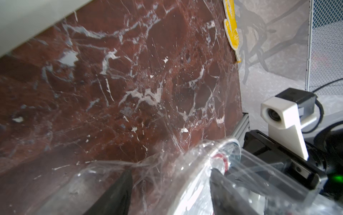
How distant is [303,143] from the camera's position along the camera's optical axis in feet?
0.507

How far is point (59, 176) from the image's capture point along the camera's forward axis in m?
0.144

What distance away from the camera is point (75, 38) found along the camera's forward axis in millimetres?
150

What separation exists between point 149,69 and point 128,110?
0.269ft

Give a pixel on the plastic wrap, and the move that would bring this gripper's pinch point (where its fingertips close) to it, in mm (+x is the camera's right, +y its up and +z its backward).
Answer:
[167, 167], offset (-8, -72, -165)

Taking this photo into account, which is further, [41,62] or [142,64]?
[142,64]

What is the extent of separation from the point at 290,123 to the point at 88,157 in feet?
0.865

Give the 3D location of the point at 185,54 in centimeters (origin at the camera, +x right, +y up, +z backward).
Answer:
(3.5, 11.8, -29.1)

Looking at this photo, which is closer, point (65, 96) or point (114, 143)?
point (65, 96)

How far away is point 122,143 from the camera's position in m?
0.194

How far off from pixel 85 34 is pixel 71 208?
211 mm

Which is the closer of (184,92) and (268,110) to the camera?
(268,110)

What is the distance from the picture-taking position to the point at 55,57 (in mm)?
139

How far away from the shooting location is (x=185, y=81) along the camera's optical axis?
0.294m

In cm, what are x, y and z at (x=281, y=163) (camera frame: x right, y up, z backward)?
(14.7, -7.0, -15.9)

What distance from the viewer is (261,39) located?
49.4 cm

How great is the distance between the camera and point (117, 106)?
18.7 centimetres

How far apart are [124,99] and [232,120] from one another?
453mm
